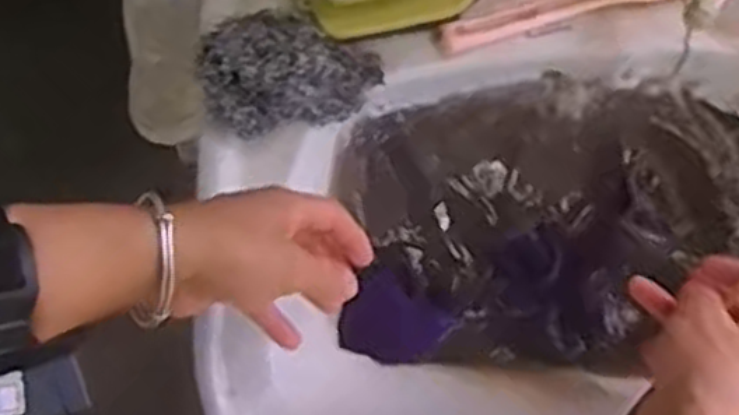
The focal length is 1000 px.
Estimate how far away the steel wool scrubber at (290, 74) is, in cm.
62.3
